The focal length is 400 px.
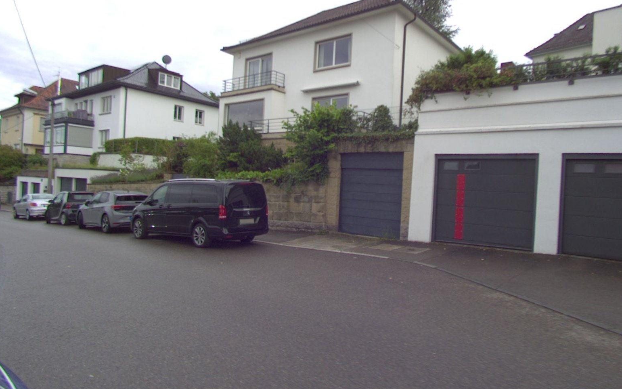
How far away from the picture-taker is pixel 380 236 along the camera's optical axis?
508 inches

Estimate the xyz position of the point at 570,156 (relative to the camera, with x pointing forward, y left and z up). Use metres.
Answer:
(9.29, -6.17, 0.86)

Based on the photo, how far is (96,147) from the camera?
40695 millimetres

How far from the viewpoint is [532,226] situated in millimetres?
9874

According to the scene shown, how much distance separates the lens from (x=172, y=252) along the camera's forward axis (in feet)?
35.5

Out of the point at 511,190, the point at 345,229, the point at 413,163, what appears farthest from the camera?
the point at 345,229

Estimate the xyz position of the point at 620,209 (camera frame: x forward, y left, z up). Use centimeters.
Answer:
(872, -693, -31)

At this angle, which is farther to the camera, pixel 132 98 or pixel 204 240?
pixel 132 98

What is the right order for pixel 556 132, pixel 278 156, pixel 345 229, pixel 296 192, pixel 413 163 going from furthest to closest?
pixel 278 156 → pixel 296 192 → pixel 345 229 → pixel 413 163 → pixel 556 132

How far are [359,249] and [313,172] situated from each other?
4.40 metres

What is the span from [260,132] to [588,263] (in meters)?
18.6

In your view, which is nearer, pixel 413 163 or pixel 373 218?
pixel 413 163

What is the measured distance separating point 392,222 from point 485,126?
3.98m

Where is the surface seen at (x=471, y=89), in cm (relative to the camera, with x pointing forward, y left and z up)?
(1104, -452, 287)

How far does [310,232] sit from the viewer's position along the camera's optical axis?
1447 cm

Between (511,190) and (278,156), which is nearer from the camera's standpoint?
(511,190)

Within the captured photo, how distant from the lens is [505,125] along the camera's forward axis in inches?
409

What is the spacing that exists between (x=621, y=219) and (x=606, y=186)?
0.78 metres

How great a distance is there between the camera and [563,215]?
30.7ft

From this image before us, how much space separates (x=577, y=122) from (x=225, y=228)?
9.18 m

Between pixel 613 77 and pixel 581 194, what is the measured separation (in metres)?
2.71

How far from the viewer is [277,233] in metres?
14.9

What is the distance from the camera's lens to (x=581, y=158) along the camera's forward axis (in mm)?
9165
